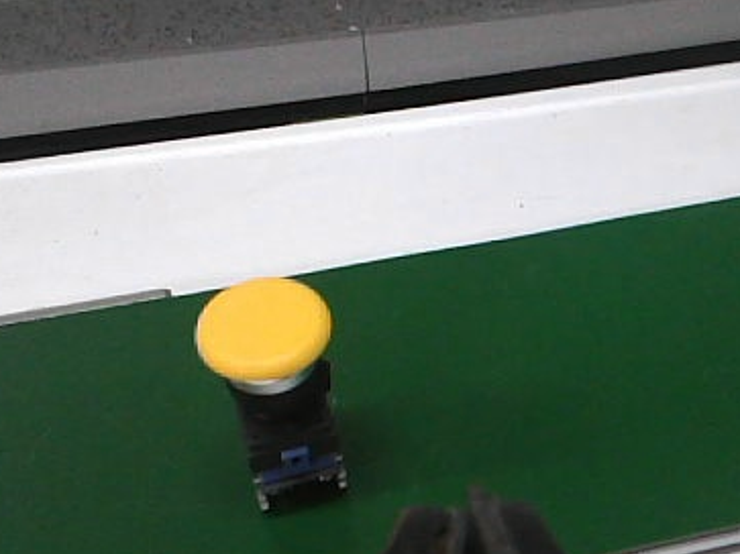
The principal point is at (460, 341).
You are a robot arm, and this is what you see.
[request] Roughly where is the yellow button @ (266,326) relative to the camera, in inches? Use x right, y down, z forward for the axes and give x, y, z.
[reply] (-2.1, -0.2, 10.8)
